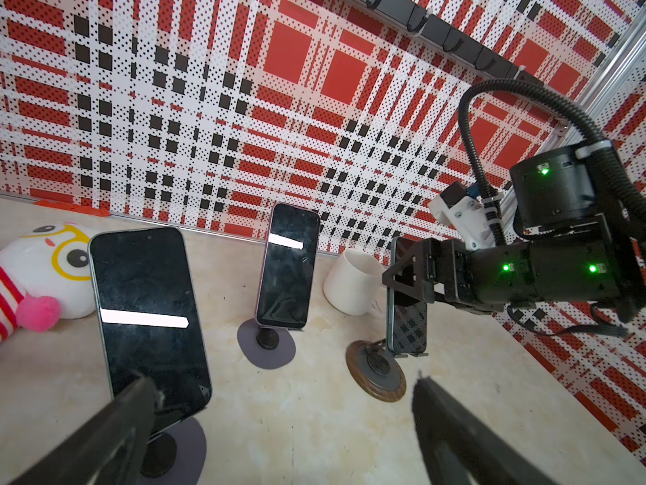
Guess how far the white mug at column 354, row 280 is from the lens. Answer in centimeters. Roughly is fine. 47 centimeters
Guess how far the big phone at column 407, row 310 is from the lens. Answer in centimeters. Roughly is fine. 39 centimeters
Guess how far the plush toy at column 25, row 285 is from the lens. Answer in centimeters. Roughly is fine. 27 centimeters
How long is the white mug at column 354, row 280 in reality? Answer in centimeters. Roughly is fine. 12 centimeters
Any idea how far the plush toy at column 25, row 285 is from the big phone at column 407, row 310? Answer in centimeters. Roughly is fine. 45 centimeters
